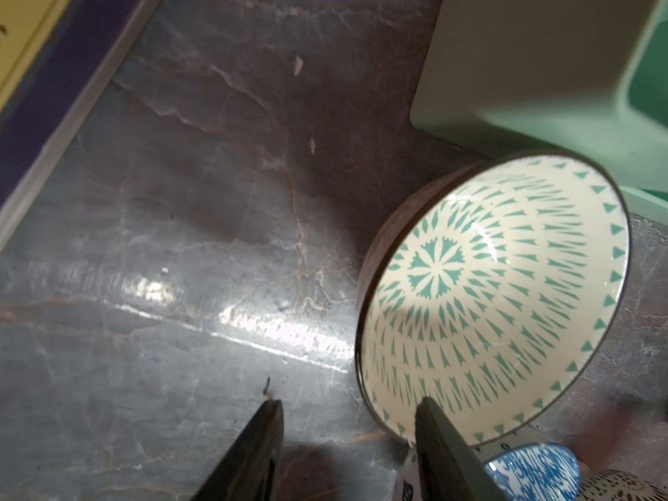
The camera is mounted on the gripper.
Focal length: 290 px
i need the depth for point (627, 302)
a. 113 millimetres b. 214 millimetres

b

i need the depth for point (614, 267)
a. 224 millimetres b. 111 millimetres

b

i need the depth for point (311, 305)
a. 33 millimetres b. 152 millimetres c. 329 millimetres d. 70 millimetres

b

